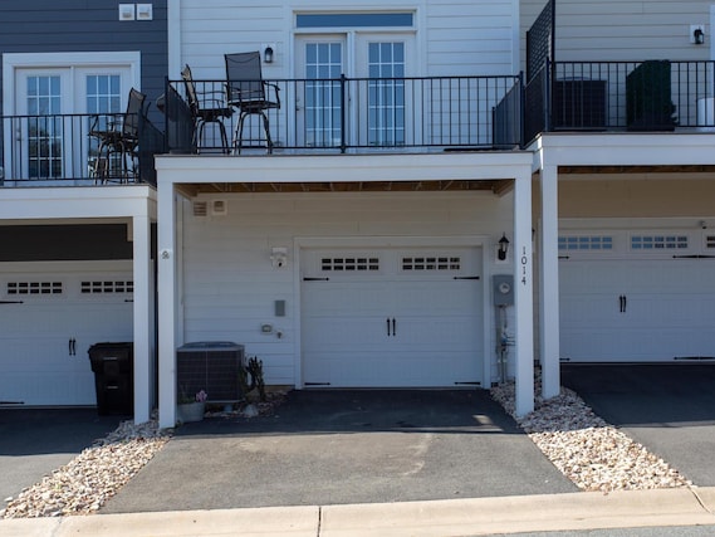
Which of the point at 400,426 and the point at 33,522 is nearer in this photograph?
the point at 33,522

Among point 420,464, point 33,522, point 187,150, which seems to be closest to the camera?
point 33,522

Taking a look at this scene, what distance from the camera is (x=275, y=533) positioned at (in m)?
5.22

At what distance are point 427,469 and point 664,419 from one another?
9.45ft

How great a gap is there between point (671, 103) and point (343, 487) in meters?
7.21

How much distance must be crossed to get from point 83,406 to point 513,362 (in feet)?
20.2

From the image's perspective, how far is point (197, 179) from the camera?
8.44 meters

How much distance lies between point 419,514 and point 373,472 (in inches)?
39.5

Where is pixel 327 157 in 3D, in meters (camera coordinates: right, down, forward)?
(-0.35, -1.29, 8.46)

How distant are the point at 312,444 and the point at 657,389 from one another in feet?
14.8

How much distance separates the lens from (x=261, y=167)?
8451 millimetres

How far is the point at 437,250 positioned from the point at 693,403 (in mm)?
3843

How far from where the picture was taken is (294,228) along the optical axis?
1027 centimetres

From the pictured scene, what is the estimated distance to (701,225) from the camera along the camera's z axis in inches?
422

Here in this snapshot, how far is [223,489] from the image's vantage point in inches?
237

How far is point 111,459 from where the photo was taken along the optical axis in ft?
23.1

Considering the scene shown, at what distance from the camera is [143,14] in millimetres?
10440

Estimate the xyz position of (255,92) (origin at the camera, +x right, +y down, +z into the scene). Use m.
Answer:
(-1.29, -2.22, 9.17)

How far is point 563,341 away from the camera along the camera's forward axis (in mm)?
10717

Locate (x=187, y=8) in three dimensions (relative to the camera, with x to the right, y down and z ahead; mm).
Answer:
(-2420, -3709, 10337)

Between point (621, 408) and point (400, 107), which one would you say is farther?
point (400, 107)

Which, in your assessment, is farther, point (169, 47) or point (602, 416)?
point (169, 47)

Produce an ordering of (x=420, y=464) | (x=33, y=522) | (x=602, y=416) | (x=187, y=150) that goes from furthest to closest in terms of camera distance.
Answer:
(x=187, y=150) > (x=602, y=416) > (x=420, y=464) > (x=33, y=522)
